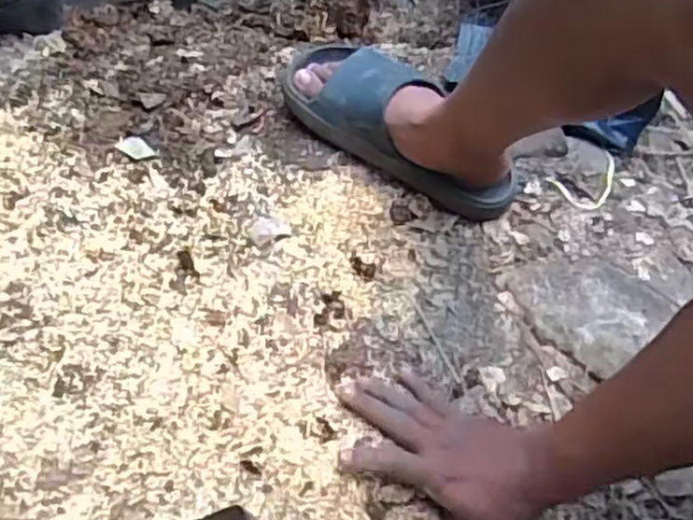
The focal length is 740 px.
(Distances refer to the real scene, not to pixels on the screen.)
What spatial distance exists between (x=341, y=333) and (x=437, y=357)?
92 mm

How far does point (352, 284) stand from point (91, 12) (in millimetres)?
575

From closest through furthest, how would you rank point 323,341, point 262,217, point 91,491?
point 91,491, point 323,341, point 262,217

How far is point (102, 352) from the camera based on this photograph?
1.891 feet

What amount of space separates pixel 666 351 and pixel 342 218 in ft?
1.239

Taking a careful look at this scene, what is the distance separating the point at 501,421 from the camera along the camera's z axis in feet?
2.298

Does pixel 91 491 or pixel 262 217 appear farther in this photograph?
pixel 262 217

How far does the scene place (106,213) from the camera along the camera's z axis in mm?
700

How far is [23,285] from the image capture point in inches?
22.43

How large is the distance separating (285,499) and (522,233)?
14.53 inches

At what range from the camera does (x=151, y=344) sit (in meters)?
0.610

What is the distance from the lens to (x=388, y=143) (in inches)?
30.60

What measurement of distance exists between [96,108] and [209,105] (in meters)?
0.133

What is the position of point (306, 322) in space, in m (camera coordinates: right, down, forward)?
(-0.039, 0.054, 0.709)

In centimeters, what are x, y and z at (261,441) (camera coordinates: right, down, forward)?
(-7.2, 14.2, 63.0)

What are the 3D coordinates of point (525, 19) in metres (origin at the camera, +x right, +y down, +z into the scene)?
(0.121, -0.165, 0.485)

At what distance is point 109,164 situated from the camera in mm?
749

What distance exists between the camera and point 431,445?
645 mm

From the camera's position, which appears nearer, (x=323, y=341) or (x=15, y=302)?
(x=15, y=302)

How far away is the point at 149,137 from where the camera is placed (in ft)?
2.589

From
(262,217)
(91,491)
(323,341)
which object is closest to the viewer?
(91,491)

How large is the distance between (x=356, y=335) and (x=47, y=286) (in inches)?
11.09

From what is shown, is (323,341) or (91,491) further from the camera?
(323,341)
